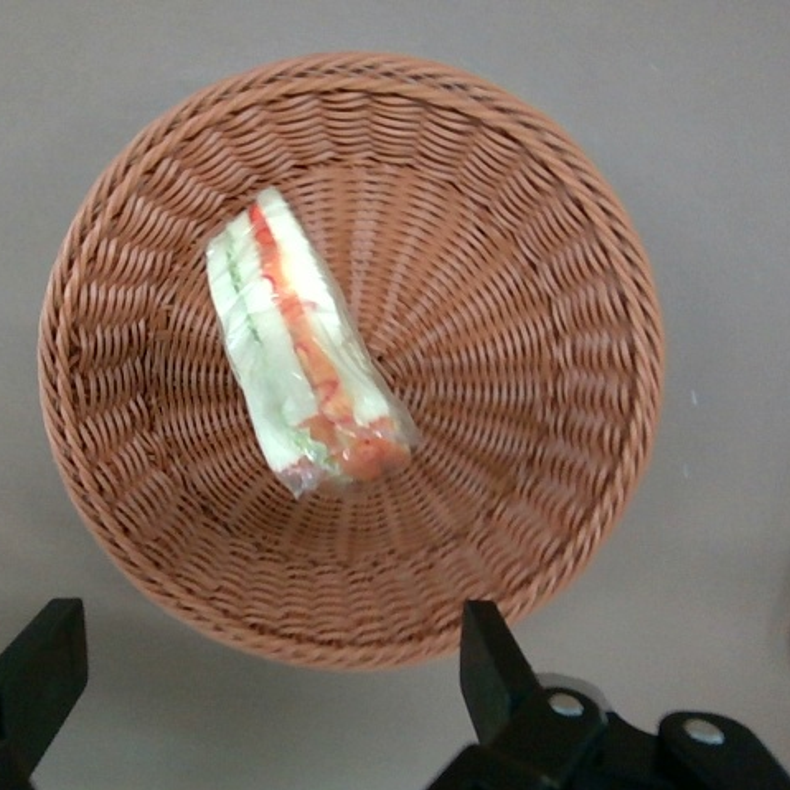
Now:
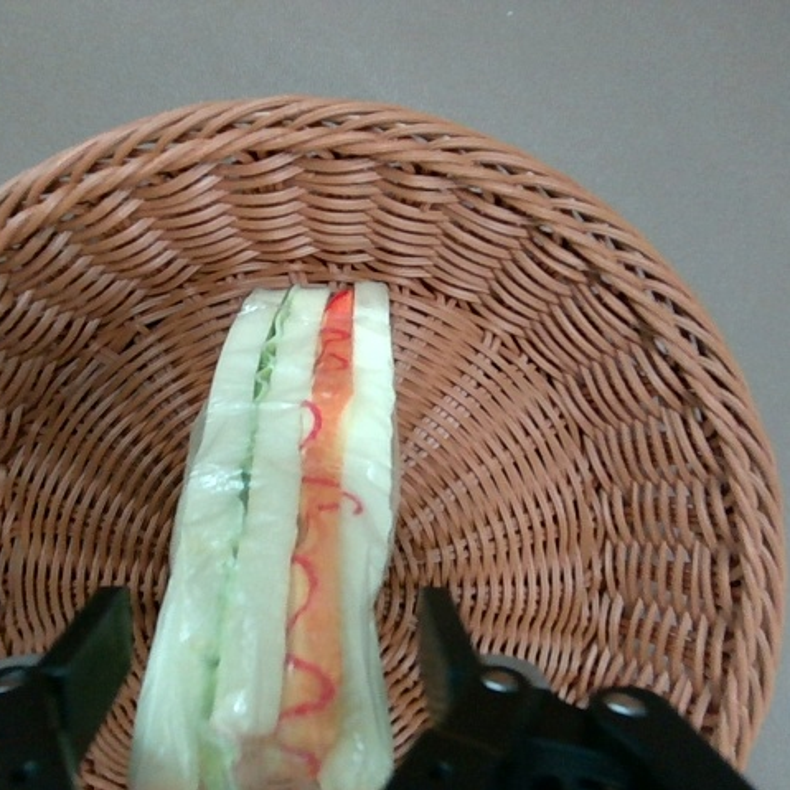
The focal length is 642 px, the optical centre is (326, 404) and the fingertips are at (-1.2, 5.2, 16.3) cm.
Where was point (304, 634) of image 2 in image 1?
[313, 372]
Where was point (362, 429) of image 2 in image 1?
[296, 268]
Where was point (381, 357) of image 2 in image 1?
[288, 226]
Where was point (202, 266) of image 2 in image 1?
[173, 249]
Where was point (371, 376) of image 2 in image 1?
[288, 239]
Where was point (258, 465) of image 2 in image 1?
[254, 320]
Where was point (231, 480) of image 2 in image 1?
[244, 333]
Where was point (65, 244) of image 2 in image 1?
[97, 288]
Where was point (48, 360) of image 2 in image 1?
[134, 358]
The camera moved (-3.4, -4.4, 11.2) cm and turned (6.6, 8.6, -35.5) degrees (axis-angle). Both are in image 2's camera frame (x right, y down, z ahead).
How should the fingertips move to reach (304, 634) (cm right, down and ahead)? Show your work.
Same point in image 1: (313, 372)
Lens distortion: small
Without the rotation = (313, 372) rotated by (-6.6, -8.6, 35.5) degrees = (221, 411)
Disparity in y = 411 - 634 = -223 px
Pixels from centre = 411 - 404 = 7 px
Depth = (focal length * move down - pixels from centre * move ahead) / disparity = (642 * (-4.4) - 7 * 11.2) / (-223) = (-2824.8 - 78.4) / (-223) = -2903.2 / (-223) = 13.0 cm
Right of the camera = (x - centre x) * depth / focal length = (304 - 326) * 13.0 / 642 = -0.4 cm
Down from the camera = (y - centre y) * depth / focal length = (634 - 404) * 13.0 / 642 = 4.7 cm
Offset = (right, down, depth) - fingertips = (-0.4, 4.7, 13.0) - (-1.2, 5.2, 16.3) = (0.8, -0.5, -3.3) cm
Between the fingers? maybe
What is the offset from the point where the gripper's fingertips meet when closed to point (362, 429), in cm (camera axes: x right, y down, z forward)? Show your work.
Same point in image 1: (296, 268)
Lens distortion: small
Without the rotation = (296, 268) rotated by (-6.6, -8.6, 35.5) degrees = (268, 317)
Disparity in y = 317 - 429 = -112 px
Pixels from centre = 317 - 404 = -87 px
Depth = (focal length * move down - pixels from centre * move ahead) / disparity = (642 * (-4.4) - (-87) * 11.2) / (-112) = (-2824.8 - (-974.4)) / (-112) = -1850.4 / (-112) = 16.5 cm
Right of the camera = (x - centre x) * depth / focal length = (362 - 326) * 16.5 / 642 = 0.9 cm
Down from the camera = (y - centre y) * depth / focal length = (429 - 404) * 16.5 / 642 = 0.6 cm
Offset = (right, down, depth) - fingertips = (0.9, 0.6, 16.5) - (-1.2, 5.2, 16.3) = (2.1, -4.6, 0.2) cm
Between the fingers? no
